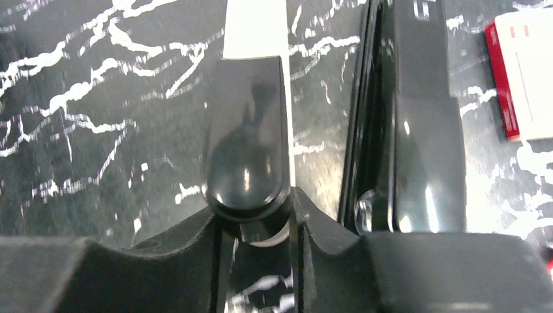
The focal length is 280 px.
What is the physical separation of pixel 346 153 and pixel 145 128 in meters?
0.124

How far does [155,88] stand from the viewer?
179mm

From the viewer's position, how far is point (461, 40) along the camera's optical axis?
0.551 ft

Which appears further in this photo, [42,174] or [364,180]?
[42,174]

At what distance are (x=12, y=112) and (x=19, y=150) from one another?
2.7 centimetres

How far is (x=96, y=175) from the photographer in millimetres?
173

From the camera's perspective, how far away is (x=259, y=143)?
9.0 cm

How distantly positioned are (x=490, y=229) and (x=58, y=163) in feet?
0.841

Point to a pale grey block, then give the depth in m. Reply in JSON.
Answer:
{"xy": [255, 26], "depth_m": 0.136}

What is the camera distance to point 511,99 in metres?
0.151

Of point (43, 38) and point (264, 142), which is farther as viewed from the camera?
point (43, 38)

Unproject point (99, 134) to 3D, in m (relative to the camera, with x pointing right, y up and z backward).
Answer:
(-0.112, 0.016, -0.177)

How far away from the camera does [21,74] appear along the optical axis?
18.9 centimetres

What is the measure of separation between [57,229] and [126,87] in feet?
0.316

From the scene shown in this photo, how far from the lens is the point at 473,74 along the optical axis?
16.4 cm

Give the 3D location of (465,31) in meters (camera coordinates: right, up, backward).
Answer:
(0.113, 0.077, -0.168)

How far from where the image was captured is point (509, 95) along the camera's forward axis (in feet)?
0.499

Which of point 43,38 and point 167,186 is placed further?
point 43,38
